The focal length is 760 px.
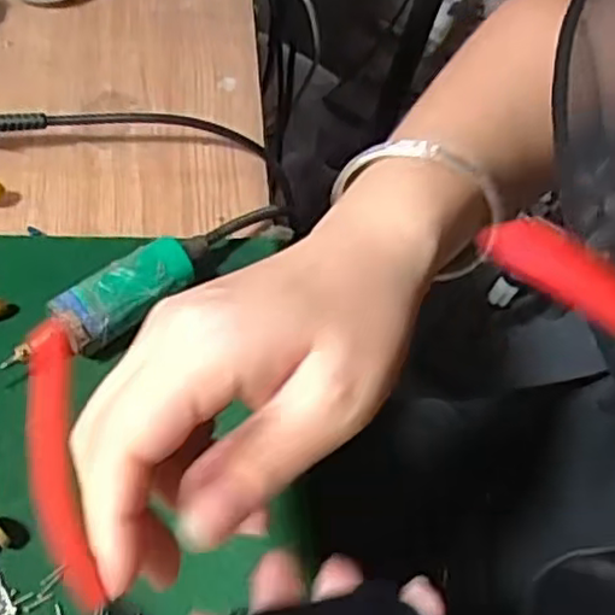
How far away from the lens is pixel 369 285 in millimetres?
216

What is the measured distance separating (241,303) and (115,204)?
215 millimetres

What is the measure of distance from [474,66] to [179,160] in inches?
6.28

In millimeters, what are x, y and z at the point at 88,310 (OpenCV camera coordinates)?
(-95, 2, 318)

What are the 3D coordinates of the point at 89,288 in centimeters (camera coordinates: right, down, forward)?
(-9.5, -0.8, 32.1)

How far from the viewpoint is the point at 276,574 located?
0.786ft

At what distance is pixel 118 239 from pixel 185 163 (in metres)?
0.065

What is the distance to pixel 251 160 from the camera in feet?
1.353

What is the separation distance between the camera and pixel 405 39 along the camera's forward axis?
1382 mm

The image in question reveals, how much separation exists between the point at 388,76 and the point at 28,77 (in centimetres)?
106.5

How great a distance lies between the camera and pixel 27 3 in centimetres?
45.2

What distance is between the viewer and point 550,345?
0.578 metres

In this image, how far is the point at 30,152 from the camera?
0.395 m

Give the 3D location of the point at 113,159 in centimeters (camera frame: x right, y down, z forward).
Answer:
(-10.4, -7.8, 40.1)

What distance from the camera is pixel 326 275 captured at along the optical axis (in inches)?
8.26

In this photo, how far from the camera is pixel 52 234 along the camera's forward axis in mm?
371
